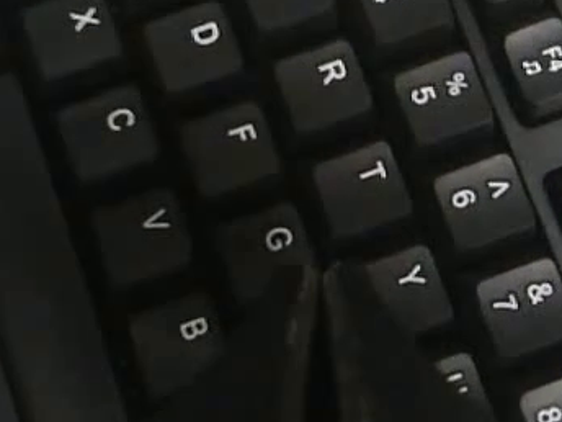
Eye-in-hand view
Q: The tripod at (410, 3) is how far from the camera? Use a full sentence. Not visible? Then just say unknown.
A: unknown
Q: Calculate the distance from the surface at (312, 151) to the surface at (330, 192). Use a full sentence.
A: The distance of the surface at (312, 151) from the surface at (330, 192) is about 0.008 metres.
Q: Is a keyboard visible?
A: Yes.
